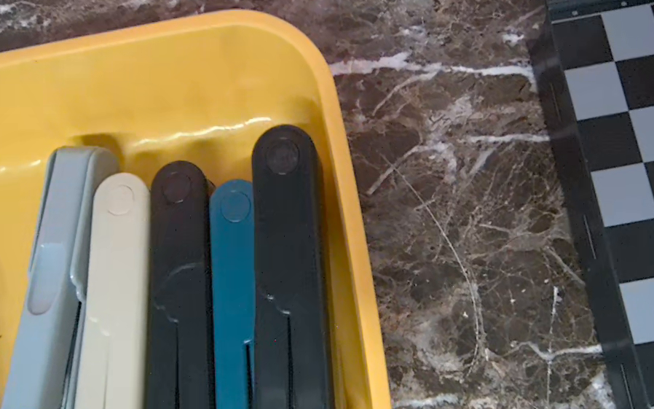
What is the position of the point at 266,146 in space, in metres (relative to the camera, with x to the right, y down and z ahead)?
(-0.027, -0.024, 0.237)

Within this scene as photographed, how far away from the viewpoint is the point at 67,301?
26.3cm

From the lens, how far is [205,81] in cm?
28.3

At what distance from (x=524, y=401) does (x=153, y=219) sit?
0.222 meters

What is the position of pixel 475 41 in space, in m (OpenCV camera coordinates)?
(0.097, -0.095, 0.318)

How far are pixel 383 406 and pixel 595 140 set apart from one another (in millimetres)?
170

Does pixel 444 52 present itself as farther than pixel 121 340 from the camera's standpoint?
Yes

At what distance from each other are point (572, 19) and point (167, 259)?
253mm

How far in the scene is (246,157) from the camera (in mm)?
307

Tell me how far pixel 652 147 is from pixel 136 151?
29.4cm

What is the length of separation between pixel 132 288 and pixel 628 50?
0.959 ft

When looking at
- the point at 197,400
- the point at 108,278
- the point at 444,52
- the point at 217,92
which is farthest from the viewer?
the point at 444,52

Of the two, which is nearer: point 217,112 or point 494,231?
point 494,231

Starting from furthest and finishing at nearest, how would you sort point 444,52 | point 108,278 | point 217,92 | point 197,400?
point 444,52 → point 217,92 → point 108,278 → point 197,400

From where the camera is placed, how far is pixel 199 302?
25.8 centimetres

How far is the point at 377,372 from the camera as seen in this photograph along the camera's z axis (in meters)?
0.198

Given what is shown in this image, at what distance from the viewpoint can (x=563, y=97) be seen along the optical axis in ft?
0.877

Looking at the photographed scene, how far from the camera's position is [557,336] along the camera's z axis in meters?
0.261

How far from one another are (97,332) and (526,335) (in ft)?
0.761

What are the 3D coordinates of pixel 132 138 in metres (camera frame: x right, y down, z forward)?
(-0.117, -0.036, 0.314)

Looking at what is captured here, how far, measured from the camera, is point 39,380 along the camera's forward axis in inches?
9.65

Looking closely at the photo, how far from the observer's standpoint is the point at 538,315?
26.5 cm

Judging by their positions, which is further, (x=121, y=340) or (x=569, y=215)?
(x=569, y=215)
